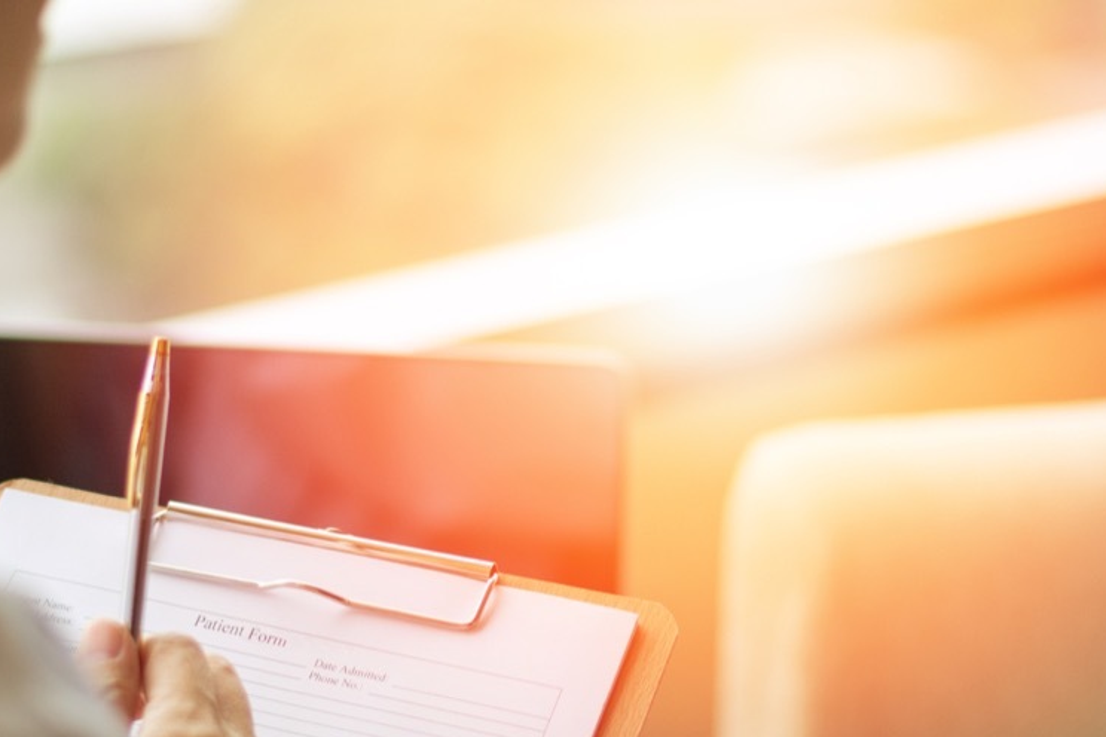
Range to the spot at pixel (370,627)? Answer: 0.79 metres
How far apart are the metal clipboard clip at (345,544) and the silver pen at (144,482) in real space, point to point? Answer: 0.08 metres
How long would a straight line from the spot at pixel (271,445) to the spot at pixel (353,590) be? Answer: 0.32 metres
The spot at pixel (370,627) to the spot at pixel (428,706), how far? Answer: 0.04 metres
How much distance separates the camera from the silver pen? Answer: 0.75 metres
which one closer to camera, the metal clipboard clip at (345,544) or the spot at pixel (271,445)? Answer: the metal clipboard clip at (345,544)
